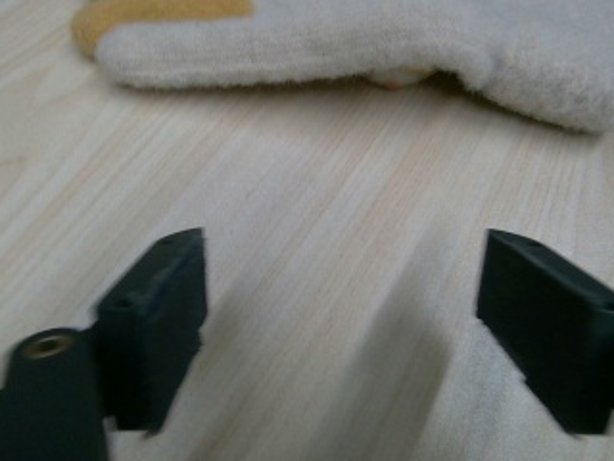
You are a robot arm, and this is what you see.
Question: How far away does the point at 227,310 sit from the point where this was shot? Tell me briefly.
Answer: Close to 4.5 in.

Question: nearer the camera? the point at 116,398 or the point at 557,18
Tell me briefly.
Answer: Going with the point at 116,398.

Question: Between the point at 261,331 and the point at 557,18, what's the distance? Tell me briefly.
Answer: About 5.6 in, straight-line.

